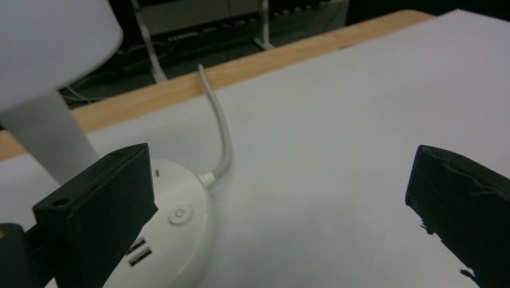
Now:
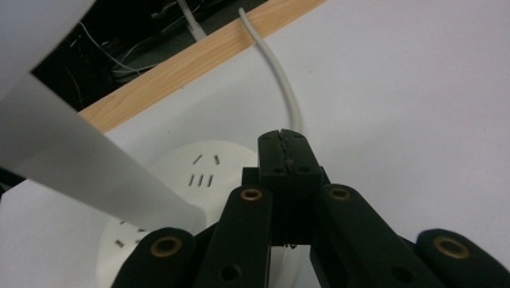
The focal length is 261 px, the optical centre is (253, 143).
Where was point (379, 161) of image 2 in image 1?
[283, 191]
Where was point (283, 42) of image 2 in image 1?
[228, 96]
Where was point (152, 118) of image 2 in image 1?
[103, 138]
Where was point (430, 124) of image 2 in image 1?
[321, 169]
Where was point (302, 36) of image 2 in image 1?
[244, 95]
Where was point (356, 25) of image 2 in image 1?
[284, 94]
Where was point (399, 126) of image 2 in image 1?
[301, 168]
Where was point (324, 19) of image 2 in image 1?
[262, 86]
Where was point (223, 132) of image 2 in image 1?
[166, 158]
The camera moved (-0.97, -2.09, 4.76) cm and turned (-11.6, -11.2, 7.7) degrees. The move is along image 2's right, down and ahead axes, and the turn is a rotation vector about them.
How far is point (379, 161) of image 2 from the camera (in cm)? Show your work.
Same point in image 1: (283, 191)
Lens distortion: small
With the camera's turn undone = (283, 191) rotated by (11.6, 11.2, -7.7) degrees = (339, 130)
Parallax in x = 339 - 379 = -40 px
Pixels from centre = 339 - 253 = 86 px
Depth = (focal length * move right - pixels from centre * move ahead) / parallax = (261 * (-0.97) - 86 * 4.76) / (-40) = (-253.17 - 409.36) / (-40) = -662.53 / (-40) = 16.6 cm
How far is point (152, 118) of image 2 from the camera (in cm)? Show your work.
Same point in image 1: (103, 138)
Lens distortion: small
With the camera's turn undone = (103, 138) rotated by (11.6, 11.2, -7.7) degrees = (160, 103)
Parallax in y = 103 - 118 = -15 px
Pixels from centre = 103 - 143 = -40 px
Depth = (focal length * move down - pixels from centre * move ahead) / parallax = (261 * (-2.09) - (-40) * 4.76) / (-15) = (-545.49 - (-190.4)) / (-15) = -355.09 / (-15) = 23.7 cm
